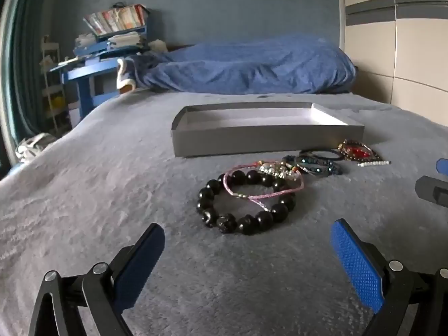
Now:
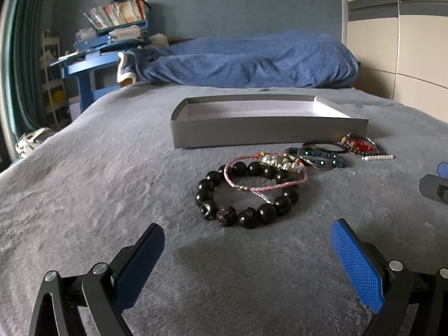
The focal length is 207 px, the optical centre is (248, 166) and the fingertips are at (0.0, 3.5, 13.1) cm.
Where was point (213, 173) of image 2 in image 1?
[213, 181]
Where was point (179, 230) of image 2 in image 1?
[181, 237]
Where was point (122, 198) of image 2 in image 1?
[125, 206]
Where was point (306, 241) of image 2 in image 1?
[302, 246]
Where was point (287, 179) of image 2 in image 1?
[284, 187]
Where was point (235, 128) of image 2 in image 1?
[234, 137]
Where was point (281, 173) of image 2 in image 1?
[278, 181]
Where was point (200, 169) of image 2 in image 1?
[200, 178]
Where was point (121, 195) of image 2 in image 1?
[124, 203]
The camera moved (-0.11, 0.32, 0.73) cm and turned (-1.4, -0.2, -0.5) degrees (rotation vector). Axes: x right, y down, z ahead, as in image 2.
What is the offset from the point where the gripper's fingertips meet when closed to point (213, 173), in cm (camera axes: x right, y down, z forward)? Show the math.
In image 1: (213, 181)
Lens distortion: small
Corrected for the turn = (213, 181) rotated by (1.4, 0.2, 0.5) degrees = (214, 176)
Parallax in y = 176 - 173 = 3 px, too small to triangulate
Depth ≈ 18.2 cm
Right of the camera = (x - centre x) * depth / focal length = (213 - 248) * 18.2 / 207 = -3.1 cm
Down from the camera = (y - centre y) * depth / focal length = (173 - 166) * 18.2 / 207 = 0.6 cm
Offset = (right, down, depth) - fingertips = (-3.1, 0.6, 18.2) - (0.0, 3.5, 13.1) = (-3.1, -2.9, 5.1) cm
Would the fingertips close on that exact spot? no
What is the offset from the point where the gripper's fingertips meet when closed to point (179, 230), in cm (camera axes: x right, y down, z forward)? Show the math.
In image 1: (181, 237)
Lens distortion: small
Corrected for the turn = (181, 237) rotated by (1.4, 0.2, 0.5) degrees = (182, 231)
Parallax in x = 182 - 179 = 3 px, too small to triangulate
Depth ≈ 12.9 cm
Right of the camera ≈ -4.6 cm
Down from the camera ≈ 4.3 cm
Offset = (right, down, depth) - fingertips = (-4.6, 4.3, 12.9) - (0.0, 3.5, 13.1) = (-4.6, 0.8, -0.2) cm
Would the fingertips close on that exact spot? maybe
